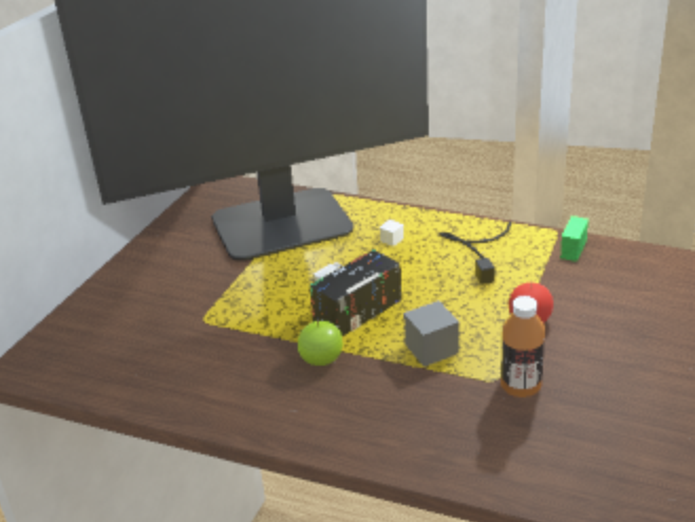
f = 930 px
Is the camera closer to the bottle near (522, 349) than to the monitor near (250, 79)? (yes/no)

yes

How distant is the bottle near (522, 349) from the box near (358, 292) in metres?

0.28 meters

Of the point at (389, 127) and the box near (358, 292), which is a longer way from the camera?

the point at (389, 127)

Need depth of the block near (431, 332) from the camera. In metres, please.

1.30 meters

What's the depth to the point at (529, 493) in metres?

1.12 meters

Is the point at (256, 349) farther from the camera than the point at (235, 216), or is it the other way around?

the point at (235, 216)

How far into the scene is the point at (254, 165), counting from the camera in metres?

1.58 meters

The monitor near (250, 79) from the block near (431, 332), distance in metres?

0.51 meters

